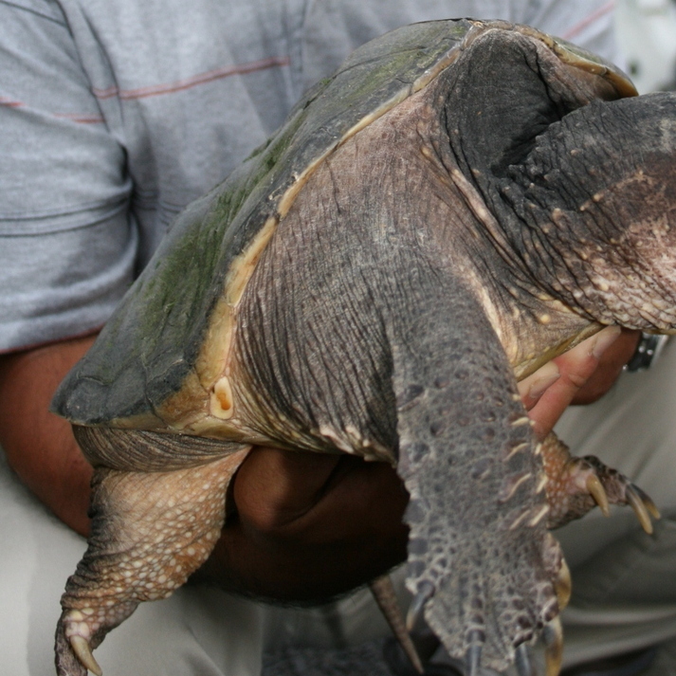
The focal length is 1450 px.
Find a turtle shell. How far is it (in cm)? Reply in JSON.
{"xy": [241, 223], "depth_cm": 74.4}
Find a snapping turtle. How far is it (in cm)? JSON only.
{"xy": [432, 311], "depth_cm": 71.2}
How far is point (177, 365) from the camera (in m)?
0.751
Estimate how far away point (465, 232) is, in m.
0.779
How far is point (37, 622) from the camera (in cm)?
90.1
